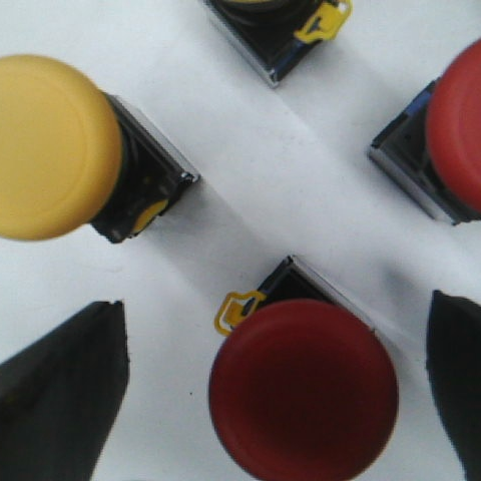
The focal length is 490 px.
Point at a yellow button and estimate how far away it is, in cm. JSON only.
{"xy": [37, 134], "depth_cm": 9.8}
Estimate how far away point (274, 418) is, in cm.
9.9
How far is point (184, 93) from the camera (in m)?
0.17
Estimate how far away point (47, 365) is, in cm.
8.0
